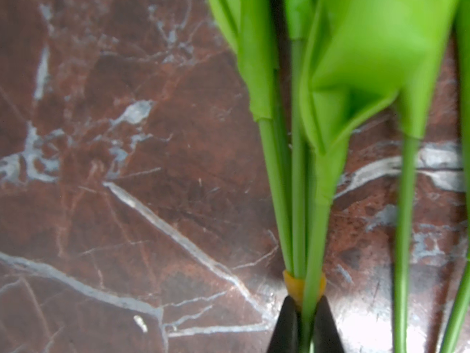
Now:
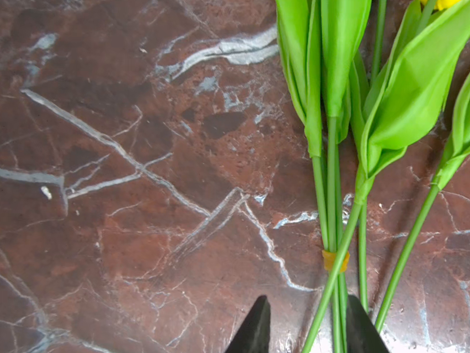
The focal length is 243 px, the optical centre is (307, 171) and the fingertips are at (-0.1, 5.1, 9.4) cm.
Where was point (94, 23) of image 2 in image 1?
[210, 90]
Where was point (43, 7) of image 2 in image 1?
[132, 54]
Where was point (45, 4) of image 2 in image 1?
[134, 49]
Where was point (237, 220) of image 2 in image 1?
out of view
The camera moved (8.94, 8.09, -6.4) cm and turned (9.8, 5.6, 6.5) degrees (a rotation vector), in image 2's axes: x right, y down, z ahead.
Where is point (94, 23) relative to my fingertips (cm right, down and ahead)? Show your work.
In image 1: (210, 90)
Lens distortion: small
Corrected for the turn = (210, 90) rotated by (-9.8, -5.6, -6.5) degrees = (179, 144)
Parallax in y = 144 − 23 = 121 px
Pixels from centre = 144 − 171 = -27 px
Depth = (focal length × move down − pixels from centre × move ahead) ÷ parallax = (243 × 8.09 − (-27) × (-6.4)) ÷ 121 = (1965.87 − 172.8) ÷ 121 = 1793.07 ÷ 121 = 14.8 cm
Right of the camera ≈ -13.0 cm
Down from the camera ≈ -8.4 cm
From the fingertips = (right, down, depth) − fingertips = (-13.0, -8.4, 14.8) − (-0.1, 5.1, 9.4) = (-12.9, -13.5, 5.4) cm
Would the fingertips close on that exact spot? no
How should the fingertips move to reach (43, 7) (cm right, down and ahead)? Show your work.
In image 1: (132, 54)
Lens distortion: small
Corrected for the turn = (132, 54) rotated by (-9.8, -5.6, -6.5) degrees = (95, 116)
Parallax in y = 116 − 7 = 109 px
Pixels from centre = 116 − 171 = -55 px
Depth = (focal length × move down − pixels from centre × move ahead) ÷ parallax = (243 × 8.09 − (-55) × (-6.4)) ÷ 109 = (1965.87 − 352) ÷ 109 = 1613.87 ÷ 109 = 14.8 cm
Right of the camera ≈ -16.1 cm
Down from the camera ≈ -9.3 cm
From the fingertips = (right, down, depth) − fingertips = (-16.1, -9.3, 14.8) − (-0.1, 5.1, 9.4) = (-16.0, -14.4, 5.4) cm
Would the fingertips close on that exact spot? no
